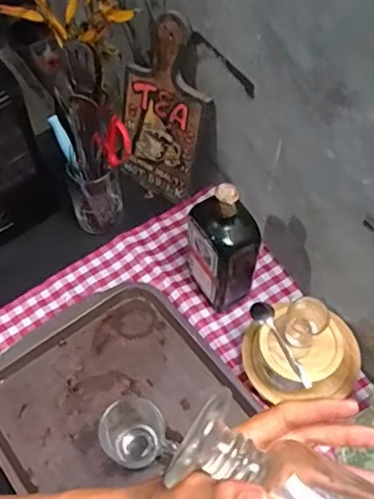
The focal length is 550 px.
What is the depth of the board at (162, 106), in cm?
81.2
